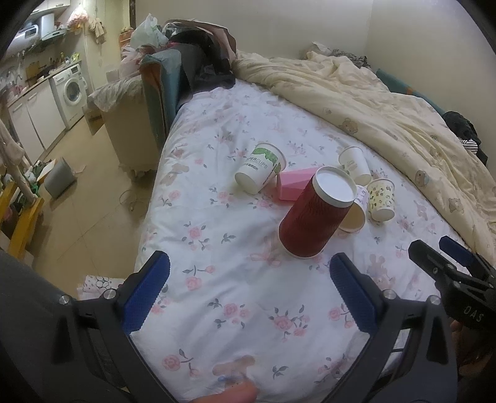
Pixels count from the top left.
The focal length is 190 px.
How much is the width of the green-print white cup at pixel (266, 161)? Give it in centimeters.
Answer: 5.6 centimetres
How long is the green-print white cup at pixel (266, 161) at its longest point? Give it in centimeters.
Answer: 9.7 centimetres
distance from camera to the red ribbed paper cup at pixel (319, 210)? Give it in centimeters.
Answer: 21.3 centimetres
